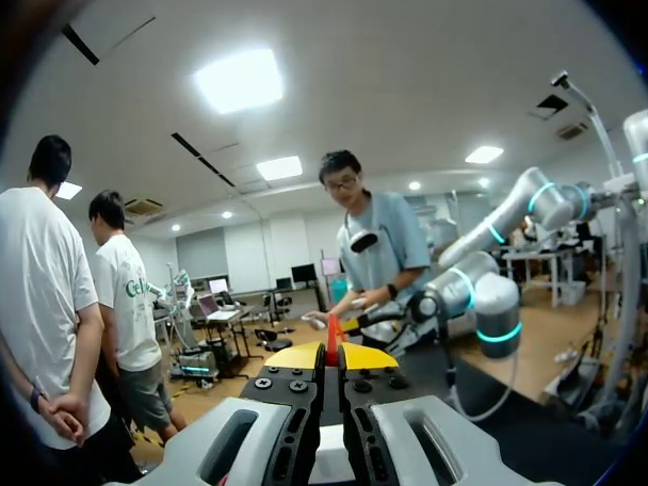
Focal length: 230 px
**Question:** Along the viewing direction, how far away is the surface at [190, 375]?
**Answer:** Estimated at 76.2in.

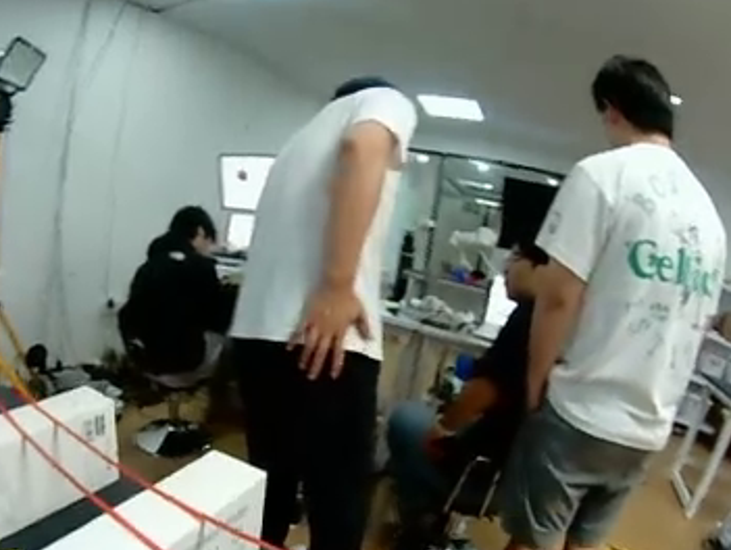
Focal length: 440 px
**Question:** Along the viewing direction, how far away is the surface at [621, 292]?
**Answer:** Estimated at 30.0in.

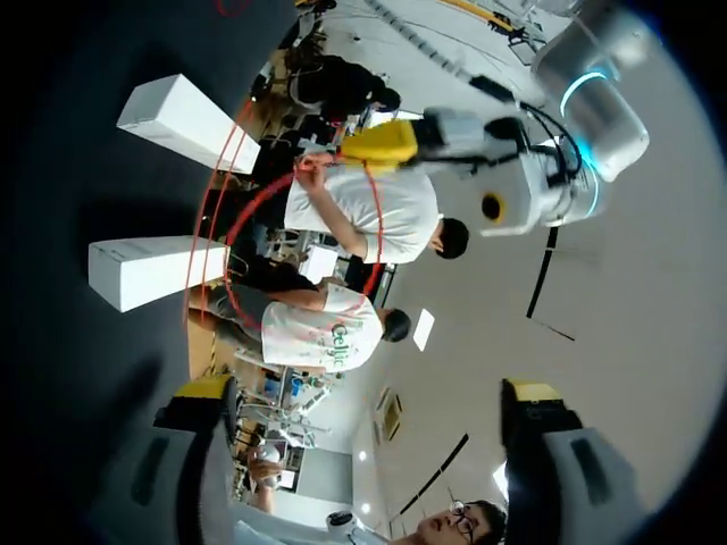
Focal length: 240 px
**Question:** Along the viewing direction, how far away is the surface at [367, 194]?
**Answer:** Estimated at 34.9in.

